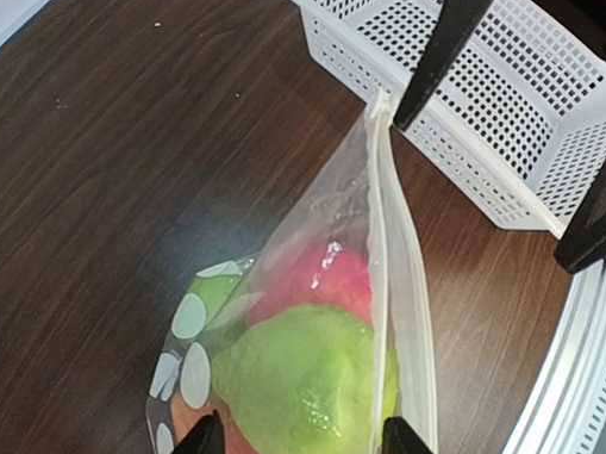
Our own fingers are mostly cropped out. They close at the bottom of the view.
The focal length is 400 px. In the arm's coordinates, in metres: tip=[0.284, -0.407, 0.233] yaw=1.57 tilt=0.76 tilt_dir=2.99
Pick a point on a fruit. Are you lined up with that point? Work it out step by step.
Fruit: pixel (294, 379)
Going straight down, the gripper lands at: (287, 416)
Error right in the picture ≈ 0.002 m
Error up in the picture ≈ 0.013 m
Picture right, in the arm's axes = (cos(yaw), sin(yaw)) = (cos(1.57), sin(1.57)) = (0.001, 1.000)
Picture up, in the arm's axes = (-sin(yaw), cos(yaw)) = (-1.000, 0.001)
Move = error right × picture right + error up × picture up = 0.002 × (0.001, 1.000) + 0.013 × (-1.000, 0.001) = (-0.013, 0.002) m
Target = tip + move = (0.284, -0.407) + (-0.013, 0.002) = (0.271, -0.405) m
Length of the move = √((-0.013)² + 0.002²) = 0.013 m
Lined up (within 0.02 m)? 0.013 < 0.02, so yes
